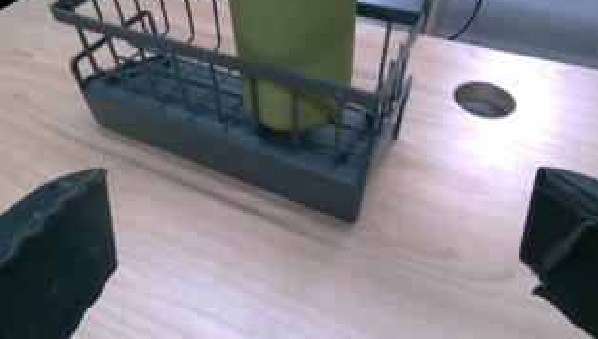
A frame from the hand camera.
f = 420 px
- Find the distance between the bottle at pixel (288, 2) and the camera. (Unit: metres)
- 0.193 m, roughly.
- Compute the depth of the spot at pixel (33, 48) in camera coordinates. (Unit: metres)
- Maybe 0.427 m.
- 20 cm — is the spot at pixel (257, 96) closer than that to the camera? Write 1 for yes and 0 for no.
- 0
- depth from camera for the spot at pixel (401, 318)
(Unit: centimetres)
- About 23.0 cm from the camera.
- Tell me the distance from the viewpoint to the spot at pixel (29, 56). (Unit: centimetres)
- Its depth is about 41.5 cm.
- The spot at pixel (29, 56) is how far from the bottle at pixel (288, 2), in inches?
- Best guess: 14.0 in.
